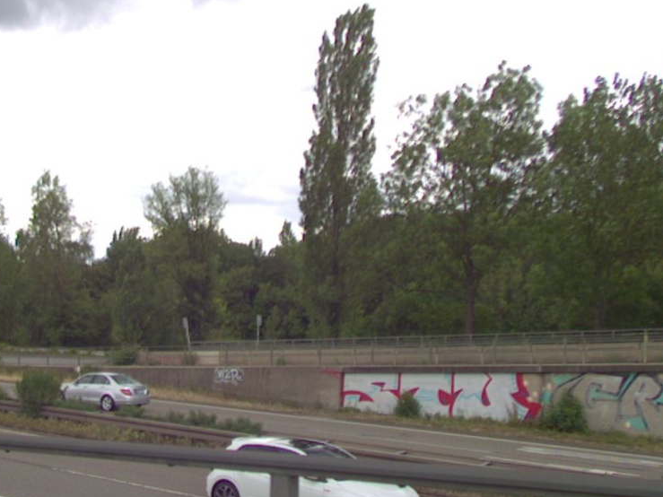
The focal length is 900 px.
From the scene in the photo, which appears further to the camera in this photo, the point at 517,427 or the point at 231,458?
the point at 517,427

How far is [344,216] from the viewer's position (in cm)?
5321

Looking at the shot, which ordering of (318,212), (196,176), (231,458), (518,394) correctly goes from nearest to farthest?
(231,458) → (518,394) → (318,212) → (196,176)

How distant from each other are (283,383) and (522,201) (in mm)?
13487

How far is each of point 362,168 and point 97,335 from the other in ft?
89.5

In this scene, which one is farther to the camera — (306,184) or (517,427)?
(306,184)

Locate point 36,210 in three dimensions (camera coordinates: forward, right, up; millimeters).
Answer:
(69380, -23523, 3197)

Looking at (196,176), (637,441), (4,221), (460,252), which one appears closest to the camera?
(637,441)

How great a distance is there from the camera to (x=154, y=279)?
60.8 metres

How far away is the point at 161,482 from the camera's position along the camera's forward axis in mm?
17231

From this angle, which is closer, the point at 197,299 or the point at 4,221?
the point at 197,299

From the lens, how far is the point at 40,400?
2657 centimetres

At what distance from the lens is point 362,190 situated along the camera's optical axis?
177 feet

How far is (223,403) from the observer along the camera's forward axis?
132ft

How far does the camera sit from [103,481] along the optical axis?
1939 centimetres

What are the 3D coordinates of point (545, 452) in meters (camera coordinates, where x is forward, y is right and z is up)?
(29.71, 6.56, -6.29)

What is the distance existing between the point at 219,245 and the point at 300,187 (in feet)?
24.0

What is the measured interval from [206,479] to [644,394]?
2027 cm

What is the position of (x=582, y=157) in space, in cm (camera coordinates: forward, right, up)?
(4362, 1080, 381)

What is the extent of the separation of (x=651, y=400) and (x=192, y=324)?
3369 centimetres

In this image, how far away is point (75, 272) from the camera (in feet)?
232

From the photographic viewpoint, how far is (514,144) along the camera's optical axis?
4371 centimetres

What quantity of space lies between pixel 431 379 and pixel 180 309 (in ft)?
86.9
